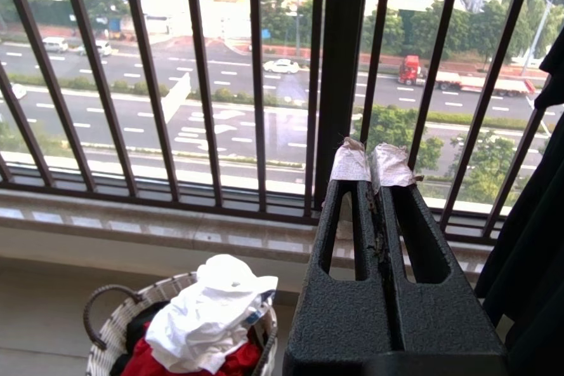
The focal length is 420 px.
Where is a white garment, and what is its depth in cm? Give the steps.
Position in the image: (201, 324)
Opposite edges: (183, 289), (243, 343)
Size in pixels = sqrt((243 - 183)^2 + (343 - 289)^2) = 81 px
Real size ≈ 16.4 cm
Distance from the camera = focal length * real size / size in pixels = 420 * 16.4 / 81 = 85.0 cm
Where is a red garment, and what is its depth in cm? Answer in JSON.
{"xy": [144, 373], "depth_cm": 82.6}
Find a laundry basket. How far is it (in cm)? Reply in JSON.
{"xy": [108, 340], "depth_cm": 89.5}
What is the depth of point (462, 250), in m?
1.210
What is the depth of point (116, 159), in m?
1.208
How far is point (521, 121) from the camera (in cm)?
93.6
